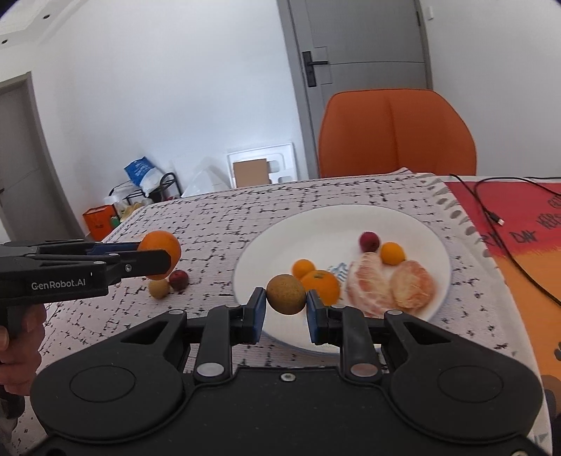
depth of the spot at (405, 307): 7.5 in
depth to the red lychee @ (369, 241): 10.9 in
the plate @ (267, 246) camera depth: 11.5 in
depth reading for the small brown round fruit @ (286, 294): 5.0 in
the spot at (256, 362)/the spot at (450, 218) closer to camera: The spot at (256, 362)
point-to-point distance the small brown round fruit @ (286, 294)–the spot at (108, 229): 103.4 in
